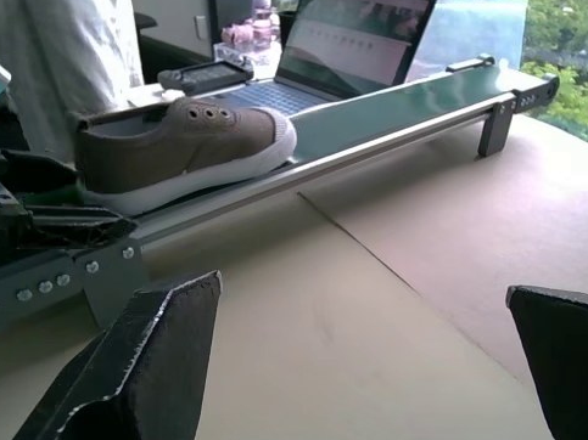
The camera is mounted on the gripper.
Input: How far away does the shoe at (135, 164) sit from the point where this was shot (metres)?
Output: 0.320 meters
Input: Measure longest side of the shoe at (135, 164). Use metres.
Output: 0.171 meters
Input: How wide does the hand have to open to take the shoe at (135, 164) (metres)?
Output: 0.064 meters
